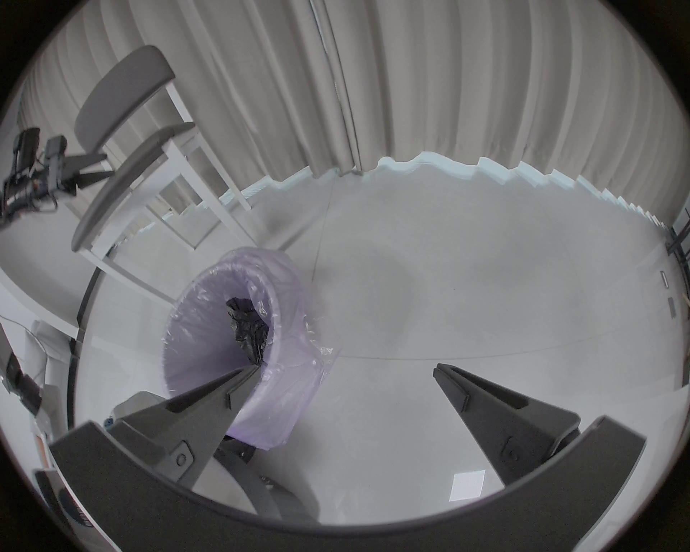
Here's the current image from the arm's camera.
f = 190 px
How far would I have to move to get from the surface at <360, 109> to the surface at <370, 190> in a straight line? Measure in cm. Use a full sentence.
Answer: distance from the surface at <360, 109> to the surface at <370, 190> is roughly 27.6 cm
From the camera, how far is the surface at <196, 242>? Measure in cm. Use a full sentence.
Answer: The distance between the lens and the surface at <196, 242> is 73.7 cm.
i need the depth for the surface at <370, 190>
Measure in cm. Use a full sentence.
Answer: The range from the camera to the surface at <370, 190> is 62.8 cm.
